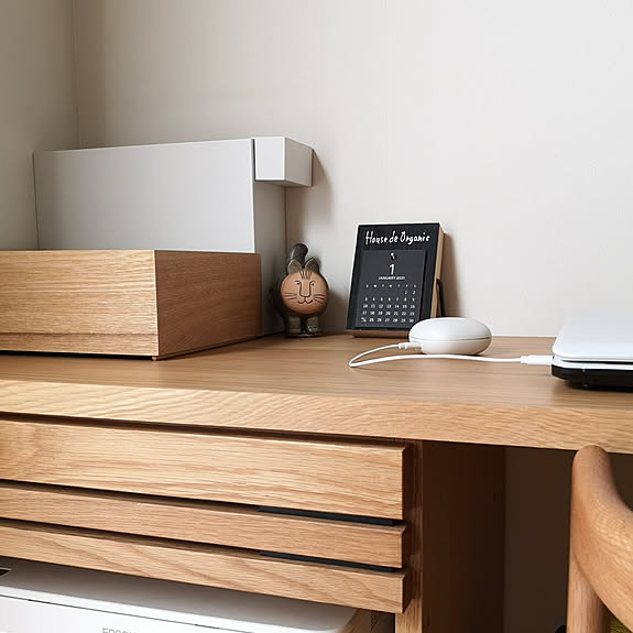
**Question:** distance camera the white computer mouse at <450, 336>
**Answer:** roughly 134.1cm

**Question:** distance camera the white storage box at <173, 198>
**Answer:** roughly 167.9cm

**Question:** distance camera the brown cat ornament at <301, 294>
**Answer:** roughly 160.8cm

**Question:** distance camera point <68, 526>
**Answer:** roughly 127.0cm

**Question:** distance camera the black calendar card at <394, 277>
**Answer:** roughly 161.6cm

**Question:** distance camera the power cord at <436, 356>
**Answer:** roughly 132.4cm

